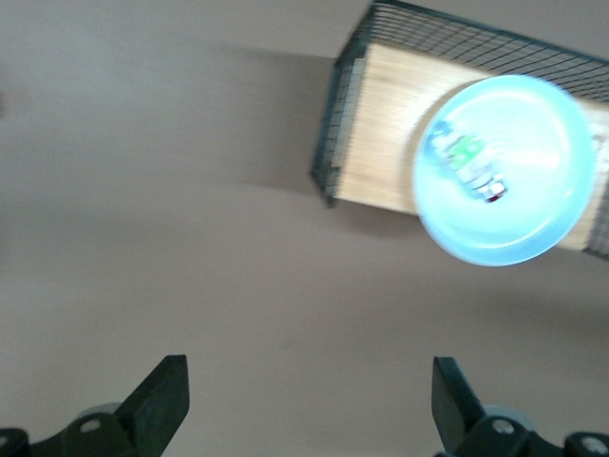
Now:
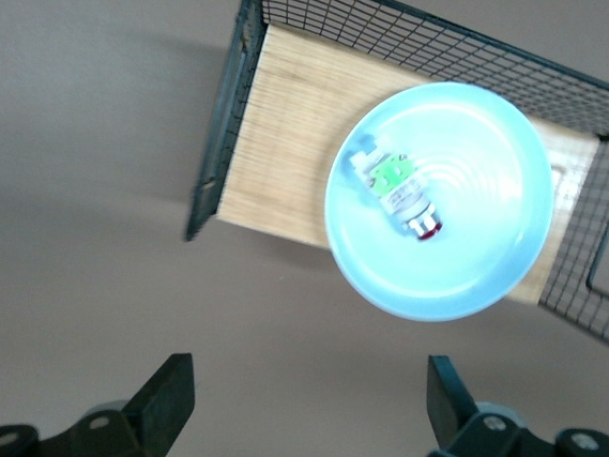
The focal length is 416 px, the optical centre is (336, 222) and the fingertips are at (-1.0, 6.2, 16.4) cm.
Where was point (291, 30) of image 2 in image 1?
[382, 43]
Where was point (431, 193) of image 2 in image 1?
[496, 164]
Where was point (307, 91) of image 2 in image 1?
[394, 90]
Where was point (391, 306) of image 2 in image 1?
[466, 256]
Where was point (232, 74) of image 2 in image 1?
[343, 81]
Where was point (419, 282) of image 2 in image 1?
[487, 236]
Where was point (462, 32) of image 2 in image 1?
[527, 41]
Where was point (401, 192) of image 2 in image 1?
[473, 165]
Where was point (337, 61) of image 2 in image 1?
[417, 64]
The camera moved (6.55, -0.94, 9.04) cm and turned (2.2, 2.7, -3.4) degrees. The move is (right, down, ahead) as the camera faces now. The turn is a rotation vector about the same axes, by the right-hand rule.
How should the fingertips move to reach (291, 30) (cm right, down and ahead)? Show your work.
In image 1: (382, 43)
Lens distortion: small
Corrected for the turn = (382, 43) rotated by (-2.2, -2.7, 3.4) degrees = (372, 65)
Shift in x = 372 − 291 = 81 px
Pixels from centre = 372 − 336 = 36 px
Depth = (focal length × move right − pixels from centre × move ahead) ÷ shift = (416 × 6.55 − 36 × 9.04) ÷ 81 = (2724.8 − 325.44) ÷ 81 = 2399.36 ÷ 81 = 29.6 cm
Right of the camera = (x − centre x) × depth ÷ focal length = (291 − 336) × 29.6 ÷ 416 = -3.2 cm
Down from the camera = (y − centre y) × depth ÷ focal length = (30 − 222) × 29.6 ÷ 416 = -13.7 cm
Offset = (right, down, depth) − fingertips = (-3.2, -13.7, 29.6) − (-1.0, 6.2, 16.4) = (-2.2, -19.9, 13.2) cm
Would closing now pinch that exact spot? no
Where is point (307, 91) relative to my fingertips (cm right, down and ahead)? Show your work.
In image 1: (394, 90)
Lens distortion: small
Corrected for the turn = (394, 90) rotated by (-2.2, -2.7, 3.4) degrees = (381, 111)
Shift in x = 381 − 307 = 74 px
Pixels from centre = 381 − 336 = 45 px
Depth = (focal length × move right − pixels from centre × move ahead) ÷ shift = (416 × 6.55 − 45 × 9.04) ÷ 74 = (2724.8 − 406.8) ÷ 74 = 2318 ÷ 74 = 31.3 cm
Right of the camera = (x − centre x) × depth ÷ focal length = (307 − 336) × 31.3 ÷ 416 = -2.2 cm
Down from the camera = (y − centre y) × depth ÷ focal length = (91 − 222) × 31.3 ÷ 416 = -9.9 cm
Offset = (right, down, depth) − fingertips = (-2.2, -9.9, 31.3) − (-1.0, 6.2, 16.4) = (-1.2, -16.1, 14.9) cm
Would closing now pinch that exact spot? no
